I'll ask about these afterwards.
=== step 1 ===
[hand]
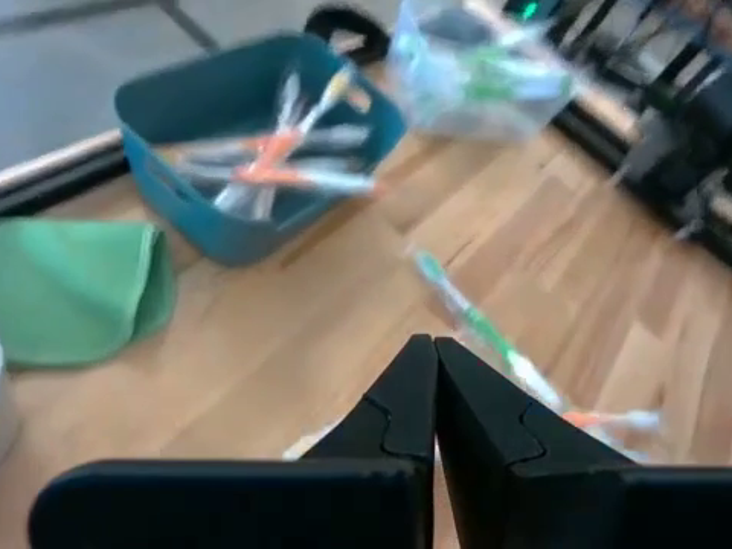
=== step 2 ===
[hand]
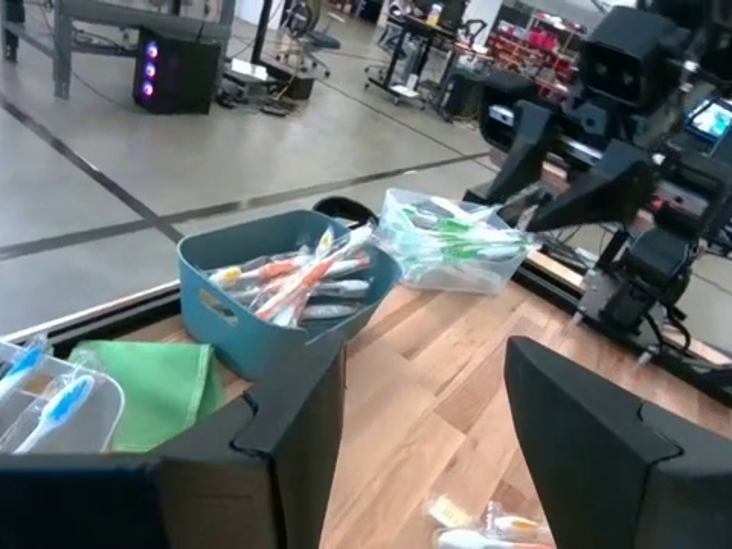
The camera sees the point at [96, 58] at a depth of 3711 millimetres.
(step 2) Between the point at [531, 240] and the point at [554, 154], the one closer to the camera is the point at [554, 154].
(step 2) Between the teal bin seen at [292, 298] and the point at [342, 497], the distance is 185 millimetres.
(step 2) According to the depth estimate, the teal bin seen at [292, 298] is 467 millimetres from the camera.
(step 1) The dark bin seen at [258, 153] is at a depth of 396 millimetres.
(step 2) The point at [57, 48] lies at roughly 2876 millimetres from the camera.
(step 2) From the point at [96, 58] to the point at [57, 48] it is 915 millimetres.
